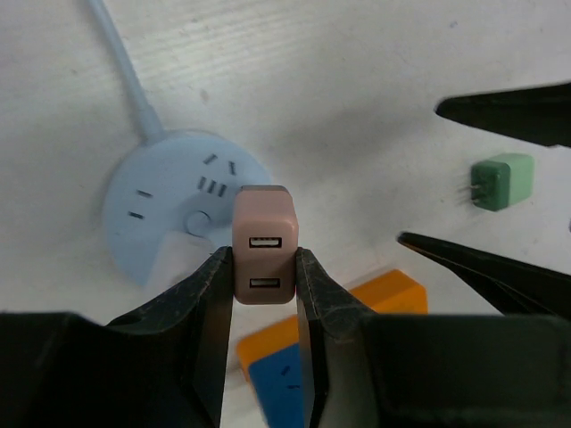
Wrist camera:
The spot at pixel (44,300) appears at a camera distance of 0.212 m.
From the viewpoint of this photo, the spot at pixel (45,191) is 0.196 m away.
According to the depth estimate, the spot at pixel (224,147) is 0.197 m from the camera.
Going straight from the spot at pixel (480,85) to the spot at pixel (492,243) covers 0.157 m.
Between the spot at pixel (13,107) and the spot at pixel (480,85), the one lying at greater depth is the spot at pixel (480,85).
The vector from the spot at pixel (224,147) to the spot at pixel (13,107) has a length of 0.110 m.
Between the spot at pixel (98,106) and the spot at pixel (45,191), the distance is 0.057 m.
